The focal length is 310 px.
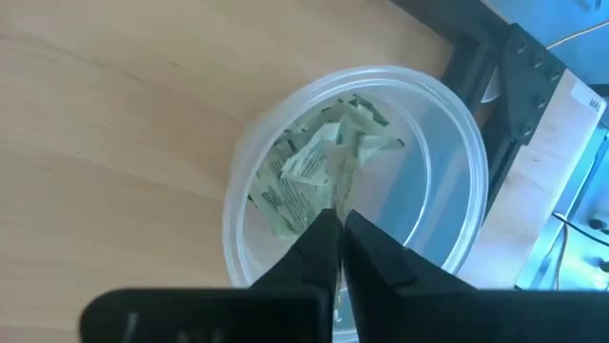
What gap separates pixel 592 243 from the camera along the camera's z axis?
1.776m

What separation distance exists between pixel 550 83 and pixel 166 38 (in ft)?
0.796

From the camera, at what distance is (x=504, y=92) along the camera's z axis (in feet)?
0.659

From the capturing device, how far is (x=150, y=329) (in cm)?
3.6

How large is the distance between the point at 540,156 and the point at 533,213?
5.5 cm

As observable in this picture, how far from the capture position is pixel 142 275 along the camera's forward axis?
0.173 metres

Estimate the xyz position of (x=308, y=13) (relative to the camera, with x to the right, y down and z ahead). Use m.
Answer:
(0.003, -0.086, 0.169)

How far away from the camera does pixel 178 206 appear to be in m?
0.171

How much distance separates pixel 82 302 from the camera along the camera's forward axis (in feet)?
0.545

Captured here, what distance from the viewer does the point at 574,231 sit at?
168.1cm

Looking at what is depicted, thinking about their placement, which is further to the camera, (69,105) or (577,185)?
(577,185)

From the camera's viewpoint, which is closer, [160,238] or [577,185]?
[160,238]

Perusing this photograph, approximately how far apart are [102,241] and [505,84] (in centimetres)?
25.8

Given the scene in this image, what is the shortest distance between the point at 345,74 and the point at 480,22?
142mm

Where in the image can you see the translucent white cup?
[357,181]

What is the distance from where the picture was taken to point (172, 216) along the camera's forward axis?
171 millimetres

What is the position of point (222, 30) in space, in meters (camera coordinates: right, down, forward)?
(-0.042, -0.071, 0.157)

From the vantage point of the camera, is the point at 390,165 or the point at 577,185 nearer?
the point at 390,165
